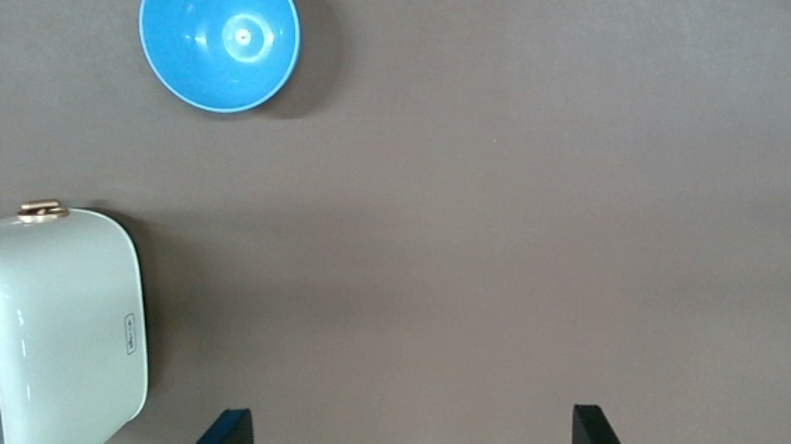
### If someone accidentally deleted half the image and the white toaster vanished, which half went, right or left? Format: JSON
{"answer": "left"}

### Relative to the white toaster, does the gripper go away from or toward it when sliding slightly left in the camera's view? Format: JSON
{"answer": "toward"}

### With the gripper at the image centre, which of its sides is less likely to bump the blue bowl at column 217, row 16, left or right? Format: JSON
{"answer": "right"}

